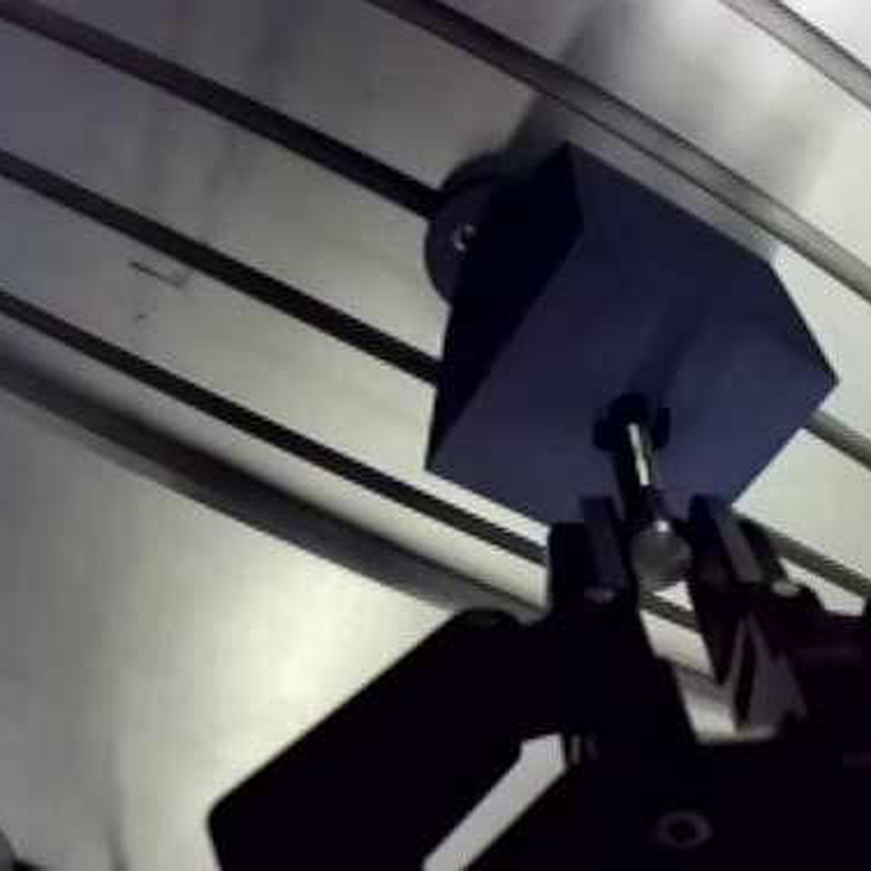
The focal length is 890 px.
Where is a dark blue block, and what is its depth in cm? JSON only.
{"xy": [617, 304], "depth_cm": 19.4}
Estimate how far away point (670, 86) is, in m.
0.230
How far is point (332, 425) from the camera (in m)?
0.299
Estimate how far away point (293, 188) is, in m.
0.251
